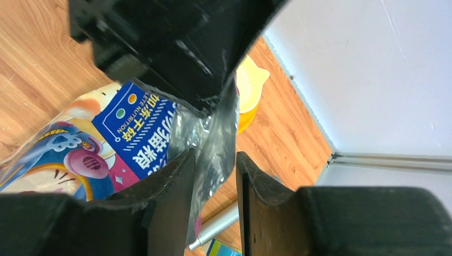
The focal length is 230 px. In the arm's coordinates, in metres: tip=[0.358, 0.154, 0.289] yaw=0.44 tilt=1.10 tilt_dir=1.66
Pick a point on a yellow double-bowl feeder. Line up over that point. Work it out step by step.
Yellow double-bowl feeder: at (251, 76)
Spot straight below the gripper: (213, 154)
Error right in the image ≈ 0.220 m
Error up in the image ≈ 0.156 m
Image right, in the arm's axes = (cos(yaw), sin(yaw)) = (cos(0.44), sin(0.44)) = (0.905, 0.426)
Image up, in the arm's axes = (-sin(yaw), cos(yaw)) = (-0.426, 0.905)
Move = error right × image right + error up × image up = 0.220 × (0.905, 0.426) + 0.156 × (-0.426, 0.905) = (0.133, 0.235) m
Target = tip + move = (0.358, 0.154) + (0.133, 0.235) = (0.491, 0.389) m
Length of the move = √(0.133² + 0.235²) = 0.270 m
Lined up to begin with (within 0.02 m)? 0.270 ≥ 0.02, so no
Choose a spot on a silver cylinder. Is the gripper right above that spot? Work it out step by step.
Silver cylinder: at (225, 218)
Spot straight below the gripper: (213, 154)
Error right in the image ≈ 0.171 m
Error up in the image ≈ -0.126 m
Image right, in the arm's axes = (cos(yaw), sin(yaw)) = (cos(0.44), sin(0.44)) = (0.905, 0.426)
Image up, in the arm's axes = (-sin(yaw), cos(yaw)) = (-0.426, 0.905)
Move = error right × image right + error up × image up = 0.171 × (0.905, 0.426) + (-0.126) × (-0.426, 0.905) = (0.208, -0.041) m
Target = tip + move = (0.358, 0.154) + (0.208, -0.041) = (0.566, 0.113) m
Length of the move = √(0.208² + (-0.041)²) = 0.212 m
Lined up (within 0.02 m)? 0.212 ≥ 0.02, so no
